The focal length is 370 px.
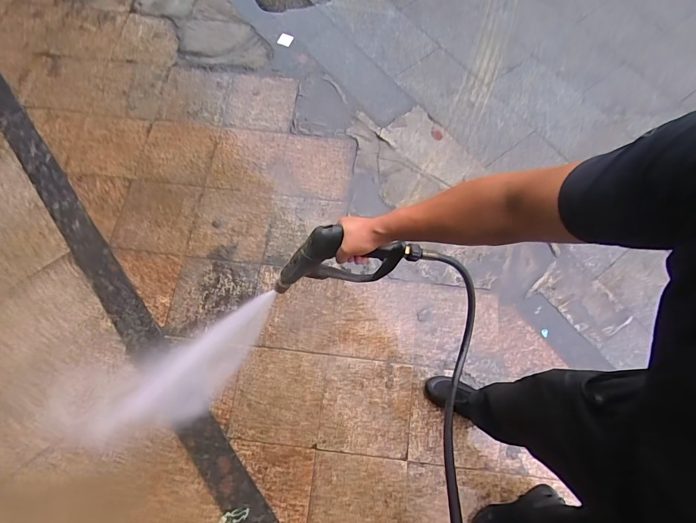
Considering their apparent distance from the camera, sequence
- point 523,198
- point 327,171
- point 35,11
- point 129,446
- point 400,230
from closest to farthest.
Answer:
1. point 523,198
2. point 400,230
3. point 129,446
4. point 327,171
5. point 35,11

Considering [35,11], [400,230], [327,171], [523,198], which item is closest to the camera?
[523,198]

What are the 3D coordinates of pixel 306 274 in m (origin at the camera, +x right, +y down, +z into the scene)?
(-0.080, 0.024, 0.707)

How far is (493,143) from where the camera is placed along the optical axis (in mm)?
1715

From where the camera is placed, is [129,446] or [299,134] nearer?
[129,446]

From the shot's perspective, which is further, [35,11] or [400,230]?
[35,11]

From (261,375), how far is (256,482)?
1.086 ft

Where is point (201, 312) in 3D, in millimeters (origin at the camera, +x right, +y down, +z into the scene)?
(-544, 190, 1368)

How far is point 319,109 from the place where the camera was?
68.06 inches

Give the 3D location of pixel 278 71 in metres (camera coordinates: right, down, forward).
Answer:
(-0.345, -0.938, 1.826)

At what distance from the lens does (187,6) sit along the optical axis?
1911mm

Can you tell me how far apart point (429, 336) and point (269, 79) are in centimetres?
142.9

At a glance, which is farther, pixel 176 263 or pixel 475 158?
pixel 475 158

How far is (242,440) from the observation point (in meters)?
1.23

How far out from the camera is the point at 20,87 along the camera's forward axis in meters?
1.77

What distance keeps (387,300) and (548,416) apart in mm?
790

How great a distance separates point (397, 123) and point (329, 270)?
1275mm

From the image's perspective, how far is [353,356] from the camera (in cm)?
132.9

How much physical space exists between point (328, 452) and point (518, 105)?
1.77 m

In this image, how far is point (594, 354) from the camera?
139.7 cm

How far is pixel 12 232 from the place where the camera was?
148.4 centimetres

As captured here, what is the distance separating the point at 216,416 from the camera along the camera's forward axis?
1253 mm

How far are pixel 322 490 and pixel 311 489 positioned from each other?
35 mm
